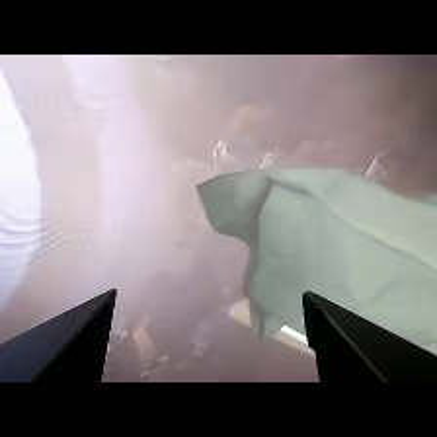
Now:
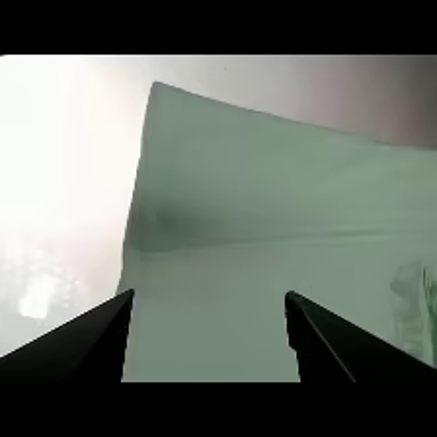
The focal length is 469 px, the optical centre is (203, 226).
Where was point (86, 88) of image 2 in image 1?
out of view
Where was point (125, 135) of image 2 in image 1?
out of view
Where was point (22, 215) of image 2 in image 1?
out of view
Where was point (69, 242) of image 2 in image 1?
out of view
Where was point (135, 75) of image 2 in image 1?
out of view
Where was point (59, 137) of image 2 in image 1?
out of view
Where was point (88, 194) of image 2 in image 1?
out of view
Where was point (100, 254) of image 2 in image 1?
out of view
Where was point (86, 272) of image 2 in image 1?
out of view
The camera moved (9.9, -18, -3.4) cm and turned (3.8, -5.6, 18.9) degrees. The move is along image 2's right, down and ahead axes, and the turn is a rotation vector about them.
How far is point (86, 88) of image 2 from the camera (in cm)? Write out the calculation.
Match in image 1: out of view, so can't triangulate
Estimated depth: about 27.9 cm
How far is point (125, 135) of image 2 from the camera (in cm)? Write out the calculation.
Match in image 1: out of view, so can't triangulate
Estimated depth: about 29.2 cm
